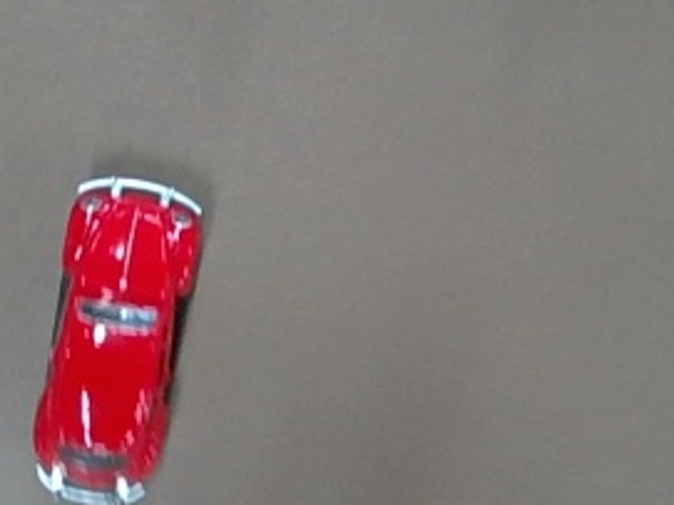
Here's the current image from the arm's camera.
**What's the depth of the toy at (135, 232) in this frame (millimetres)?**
About 324 mm.

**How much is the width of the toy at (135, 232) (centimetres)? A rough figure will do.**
4 cm

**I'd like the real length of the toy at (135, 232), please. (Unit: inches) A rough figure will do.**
Around 5 in long.

